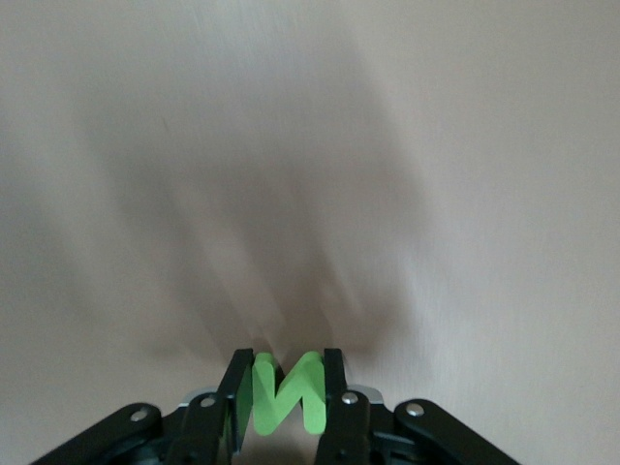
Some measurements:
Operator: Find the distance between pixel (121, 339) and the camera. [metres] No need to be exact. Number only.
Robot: 0.16
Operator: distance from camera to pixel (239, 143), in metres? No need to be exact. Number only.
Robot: 0.16
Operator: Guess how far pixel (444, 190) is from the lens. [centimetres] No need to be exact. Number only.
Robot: 16
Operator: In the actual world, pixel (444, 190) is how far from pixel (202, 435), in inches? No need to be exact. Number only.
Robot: 5
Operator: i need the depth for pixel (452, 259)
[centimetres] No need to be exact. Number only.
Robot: 16
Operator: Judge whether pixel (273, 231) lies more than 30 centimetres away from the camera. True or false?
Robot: false
